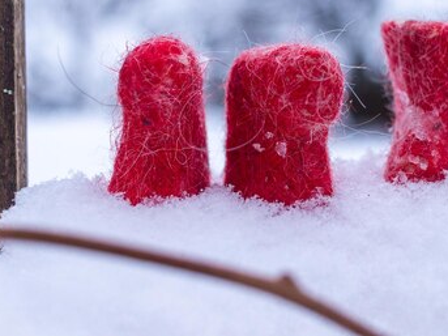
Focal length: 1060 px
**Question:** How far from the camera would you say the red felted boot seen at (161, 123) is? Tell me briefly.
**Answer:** 36.7 centimeters.

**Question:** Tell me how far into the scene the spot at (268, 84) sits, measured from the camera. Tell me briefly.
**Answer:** I'd say 36.1 centimeters.

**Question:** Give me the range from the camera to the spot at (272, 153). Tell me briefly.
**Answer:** 36.8 centimeters from the camera.

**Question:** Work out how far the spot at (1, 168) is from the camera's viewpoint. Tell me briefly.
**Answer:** It's 37.5 centimeters away.

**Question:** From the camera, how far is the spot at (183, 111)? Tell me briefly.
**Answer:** The spot at (183, 111) sits about 37.1 centimeters away.

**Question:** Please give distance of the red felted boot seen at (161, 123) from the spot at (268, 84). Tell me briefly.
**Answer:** I'd say 4.0 centimeters.

